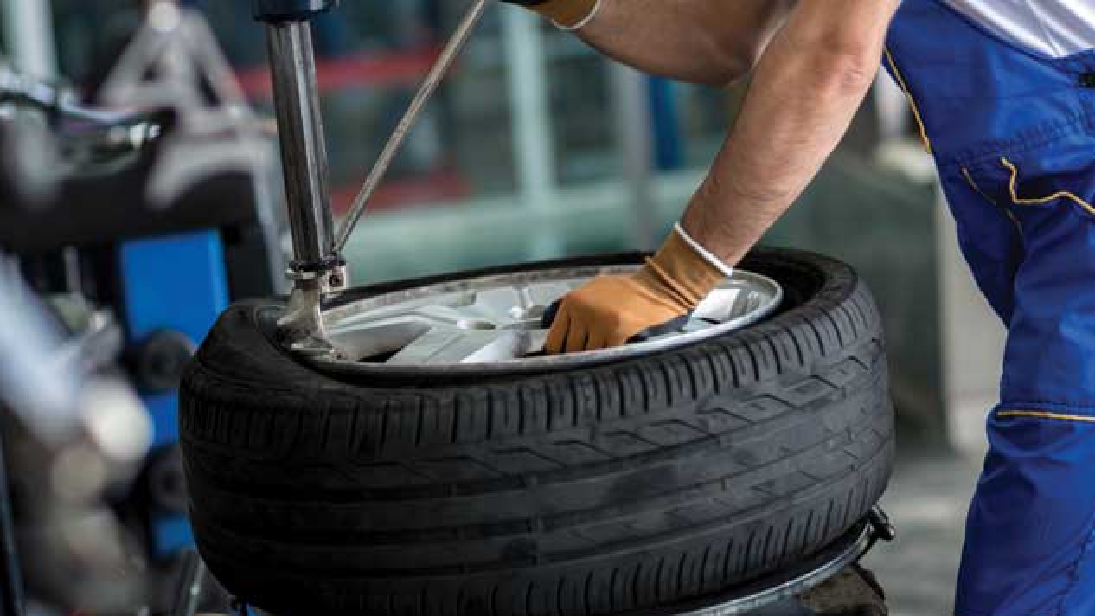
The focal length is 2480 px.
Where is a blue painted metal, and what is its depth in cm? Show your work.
Pixel: (172, 307)
Opposite edges: (161, 556), (175, 237)
Apparent size = √((175 − 161)² + (556 − 237)²) = 319 px
True size ≈ 45.9 cm
Depth = focal length × true size / apparent size = 2480 × 45.9 / 319 = 356.8 cm
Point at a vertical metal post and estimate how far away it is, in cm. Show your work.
Pixel: (305, 156)
Opposite edges: (288, 21), (322, 291)
Apparent size = √((322 − 288)² + (291 − 21)²) = 272 px
True size ≈ 24.5 cm
Depth = focal length × true size / apparent size = 2480 × 24.5 / 272 = 223.4 cm
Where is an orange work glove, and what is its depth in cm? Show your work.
Pixel: (635, 298)
Opposite edges: (545, 343), (715, 258)
Apparent size = √((715 − 545)² + (343 − 258)²) = 190 px
True size ≈ 17.5 cm
Depth = focal length × true size / apparent size = 2480 × 17.5 / 190 = 228.4 cm
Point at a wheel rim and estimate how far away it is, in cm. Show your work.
Pixel: (511, 322)
Opposite edges: (331, 336), (781, 301)
Apparent size = √((781 − 331)² + (336 − 301)²) = 451 px
True size ≈ 45.0 cm
Depth = focal length × true size / apparent size = 2480 × 45.0 / 451 = 247.5 cm
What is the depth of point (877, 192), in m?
5.355
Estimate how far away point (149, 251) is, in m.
3.556
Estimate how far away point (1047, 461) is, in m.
2.421
